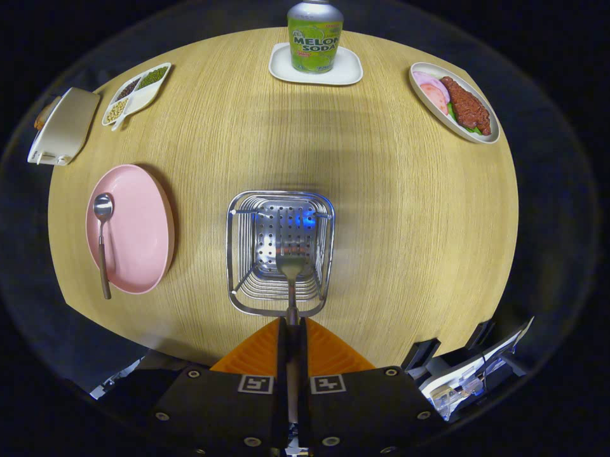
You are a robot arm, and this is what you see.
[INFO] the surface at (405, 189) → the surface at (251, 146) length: 0.199 m
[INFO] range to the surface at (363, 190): 0.237 m
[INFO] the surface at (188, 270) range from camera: 0.244 m
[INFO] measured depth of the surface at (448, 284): 0.252 m
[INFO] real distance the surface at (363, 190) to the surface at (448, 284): 0.212 m
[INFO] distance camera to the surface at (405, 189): 0.237 m
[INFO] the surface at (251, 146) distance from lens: 0.230 m
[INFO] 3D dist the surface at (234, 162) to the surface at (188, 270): 0.174 m
